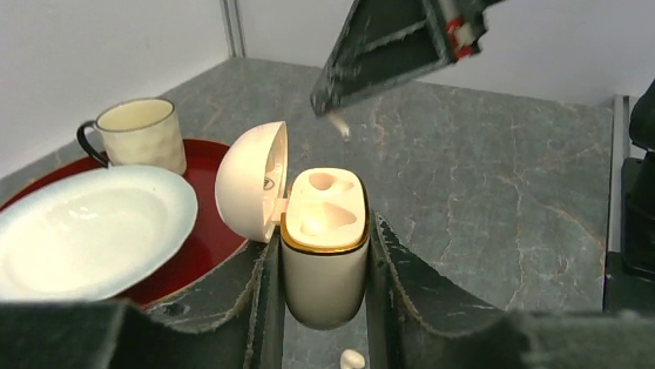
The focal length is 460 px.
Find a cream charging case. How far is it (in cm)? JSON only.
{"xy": [323, 219], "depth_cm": 11.9}
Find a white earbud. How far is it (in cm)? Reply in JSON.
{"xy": [352, 360], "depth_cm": 34.0}
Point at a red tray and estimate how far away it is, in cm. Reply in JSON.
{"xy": [211, 242], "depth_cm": 47.1}
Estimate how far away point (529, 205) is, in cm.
49.8
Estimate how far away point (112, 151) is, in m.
0.52
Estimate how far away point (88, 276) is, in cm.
41.0
